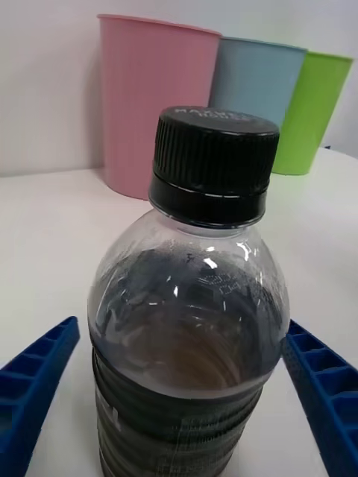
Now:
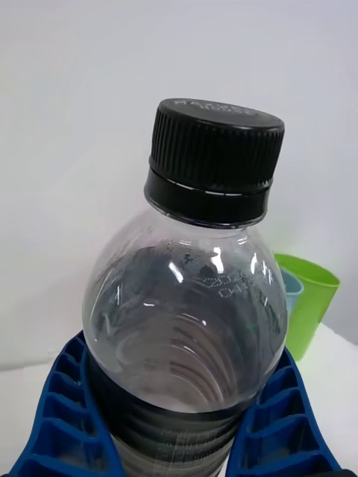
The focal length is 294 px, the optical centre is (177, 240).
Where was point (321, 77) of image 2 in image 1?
out of view
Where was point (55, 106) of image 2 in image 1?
out of view
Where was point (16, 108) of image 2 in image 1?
out of view
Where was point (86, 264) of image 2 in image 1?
[51, 35]
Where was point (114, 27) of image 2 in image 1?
out of view
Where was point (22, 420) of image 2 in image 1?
[19, 201]
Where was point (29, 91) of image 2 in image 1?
out of view
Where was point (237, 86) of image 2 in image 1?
out of view
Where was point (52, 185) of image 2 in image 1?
out of view
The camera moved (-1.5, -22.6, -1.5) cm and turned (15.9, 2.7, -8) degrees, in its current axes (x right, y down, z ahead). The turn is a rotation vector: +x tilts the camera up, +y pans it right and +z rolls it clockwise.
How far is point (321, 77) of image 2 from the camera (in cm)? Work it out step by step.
Match in image 1: out of view, so can't triangulate
Estimated depth ≈ 56.7 cm
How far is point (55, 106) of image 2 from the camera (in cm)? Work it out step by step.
Match in image 1: out of view, so can't triangulate
Estimated depth ≈ 37.0 cm
